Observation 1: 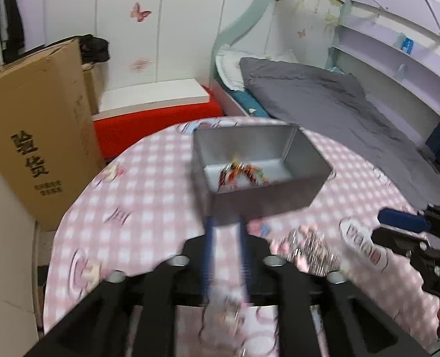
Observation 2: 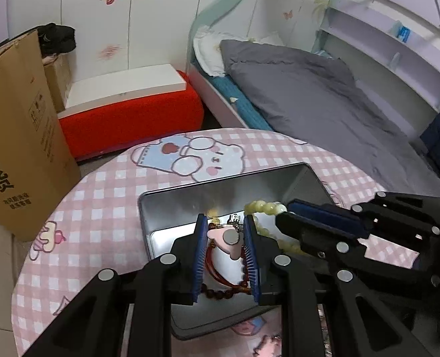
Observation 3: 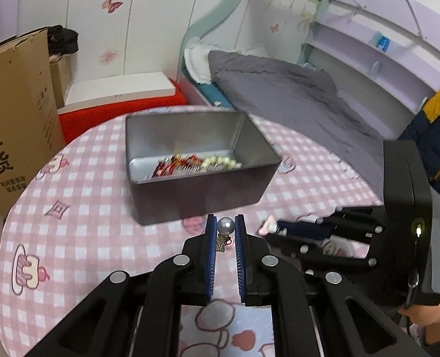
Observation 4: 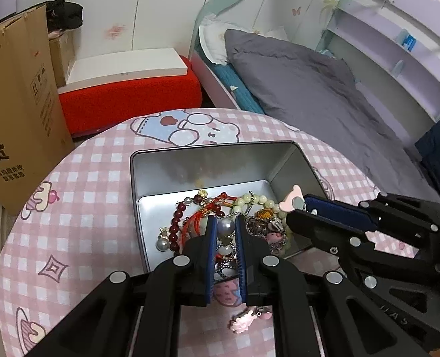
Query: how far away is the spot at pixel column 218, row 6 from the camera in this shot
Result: Roughly 91.1 cm.
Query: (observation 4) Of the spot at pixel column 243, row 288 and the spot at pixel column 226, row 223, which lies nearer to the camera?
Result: The spot at pixel column 243, row 288 is closer.
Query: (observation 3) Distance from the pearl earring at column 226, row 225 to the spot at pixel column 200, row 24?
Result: roughly 139.3 cm
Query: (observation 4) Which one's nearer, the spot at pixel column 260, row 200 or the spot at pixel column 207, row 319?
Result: Closer: the spot at pixel column 207, row 319
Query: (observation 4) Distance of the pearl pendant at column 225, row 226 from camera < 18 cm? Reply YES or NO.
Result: YES.
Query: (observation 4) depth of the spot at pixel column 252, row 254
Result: Estimated at 8.6 cm.
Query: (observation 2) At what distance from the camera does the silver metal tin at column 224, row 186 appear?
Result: Estimated at 15.2 cm.
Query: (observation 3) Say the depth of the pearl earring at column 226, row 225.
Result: 12.0 cm or so.
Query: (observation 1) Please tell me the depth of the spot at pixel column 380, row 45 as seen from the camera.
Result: The camera is 97.2 cm from the spot at pixel column 380, row 45.
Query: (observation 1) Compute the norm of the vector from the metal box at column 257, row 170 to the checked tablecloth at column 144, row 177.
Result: Straight line: 15.1 cm.
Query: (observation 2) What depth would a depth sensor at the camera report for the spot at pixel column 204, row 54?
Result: That's 100.5 cm.
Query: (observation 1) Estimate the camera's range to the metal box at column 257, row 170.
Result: 28.0 cm from the camera.
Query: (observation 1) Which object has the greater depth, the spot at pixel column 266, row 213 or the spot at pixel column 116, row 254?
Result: The spot at pixel column 266, row 213 is farther.
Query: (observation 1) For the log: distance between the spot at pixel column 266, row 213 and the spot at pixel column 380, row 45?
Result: They're about 175.4 cm apart.
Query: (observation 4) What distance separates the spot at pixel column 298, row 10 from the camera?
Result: 105.9 cm from the camera.
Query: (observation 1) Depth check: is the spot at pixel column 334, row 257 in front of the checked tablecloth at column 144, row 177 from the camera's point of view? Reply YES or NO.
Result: YES.
